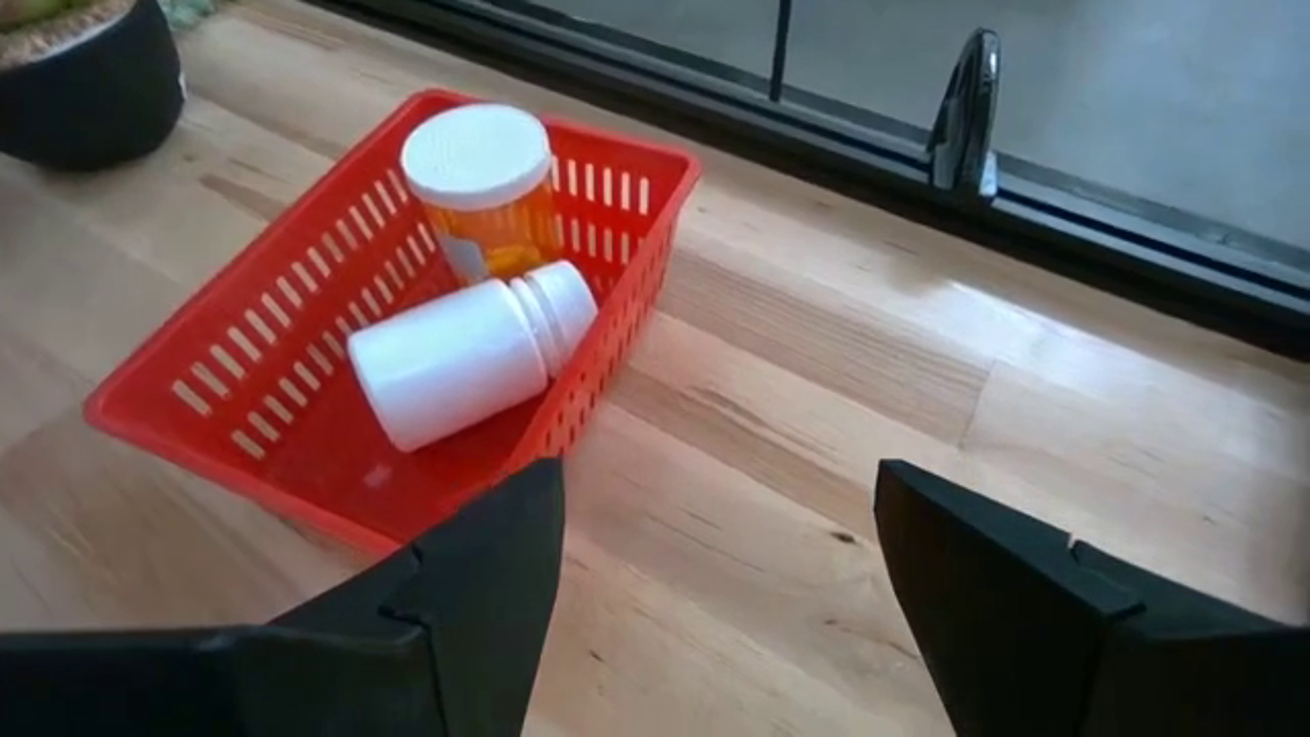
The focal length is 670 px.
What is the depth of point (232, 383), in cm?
19.5
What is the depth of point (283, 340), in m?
0.208
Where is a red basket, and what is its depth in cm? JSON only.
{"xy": [234, 396], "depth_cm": 19.7}
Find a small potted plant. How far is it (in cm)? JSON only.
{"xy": [93, 93], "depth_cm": 27.4}
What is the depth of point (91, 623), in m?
0.189
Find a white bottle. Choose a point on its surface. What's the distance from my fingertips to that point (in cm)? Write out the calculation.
Where the fingertips would meet: at (733, 480), depth ≈ 10.9 cm
White bottle: at (471, 351), depth ≈ 19.5 cm
Forward = object depth - fingertip depth = 19.5 - 10.9 = 8.6 cm
Right of the fingertips ≈ -6.9 cm
Down from the fingertips ≈ -2.3 cm
Distance = √(forward² + right² + down²) = √(8.6² + (-6.9)² + (-2.3)²) = 11.3 cm
